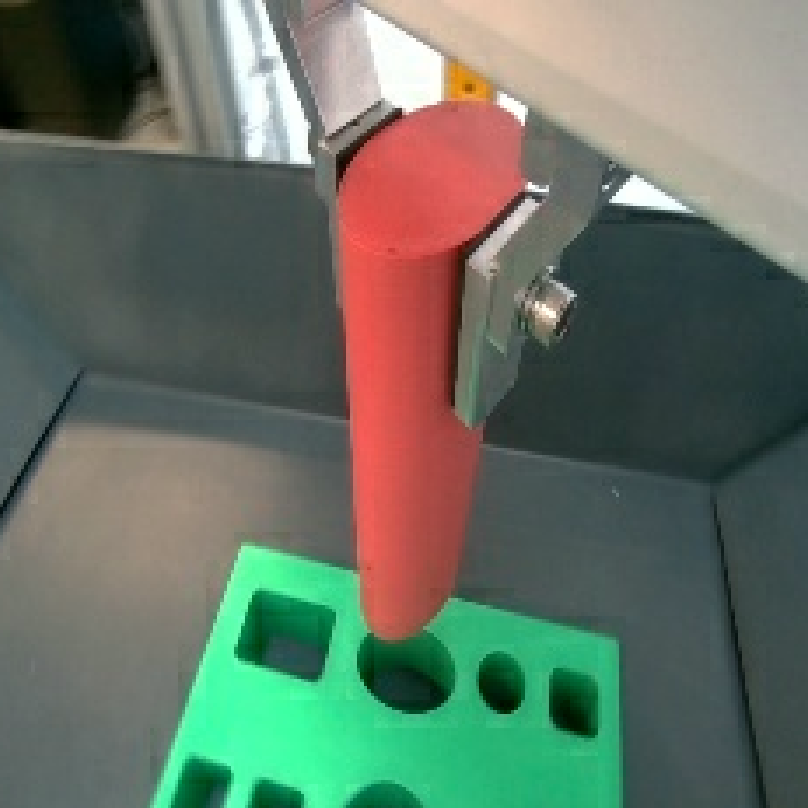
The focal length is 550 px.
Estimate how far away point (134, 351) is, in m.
0.46
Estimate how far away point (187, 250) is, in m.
0.39
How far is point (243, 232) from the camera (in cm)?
37.8
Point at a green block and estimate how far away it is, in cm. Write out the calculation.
Position in the image: (498, 732)
Edge pixels: (183, 720), (617, 720)
Size in the image = 617 − 183 = 434 px
Real size ≈ 23.2 cm
Distance from the camera = focal length × real size ÷ size in the image = 550 × 23.2 ÷ 434 = 29.4 cm
